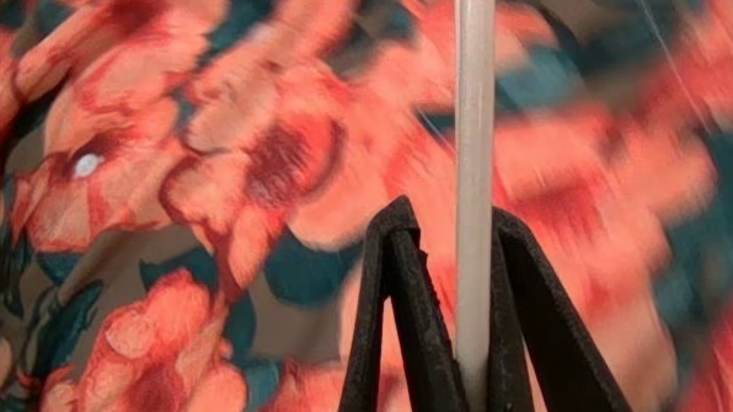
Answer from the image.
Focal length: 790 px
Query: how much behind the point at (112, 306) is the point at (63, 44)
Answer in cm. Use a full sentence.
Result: Along the viewing axis, the point at (63, 44) lies beyond the point at (112, 306) by 6.6 cm.
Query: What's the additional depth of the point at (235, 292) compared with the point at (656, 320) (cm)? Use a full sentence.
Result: Measured from the camera, the point at (235, 292) sits behind the point at (656, 320) by 9.8 cm.
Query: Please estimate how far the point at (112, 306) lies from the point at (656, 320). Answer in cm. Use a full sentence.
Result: Measured point to point, the point at (112, 306) and the point at (656, 320) are 23.7 cm apart.
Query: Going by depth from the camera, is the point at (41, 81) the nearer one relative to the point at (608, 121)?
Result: Nope
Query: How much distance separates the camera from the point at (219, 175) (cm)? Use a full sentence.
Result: From the viewpoint of this photo, the point at (219, 175) is 34.7 cm away.
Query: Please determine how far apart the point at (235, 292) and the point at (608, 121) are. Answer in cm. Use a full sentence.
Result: The point at (235, 292) and the point at (608, 121) are 15.7 cm apart.
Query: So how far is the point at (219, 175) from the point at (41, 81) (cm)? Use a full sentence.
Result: Taking depth into account, the point at (219, 175) and the point at (41, 81) are 15.7 cm apart.
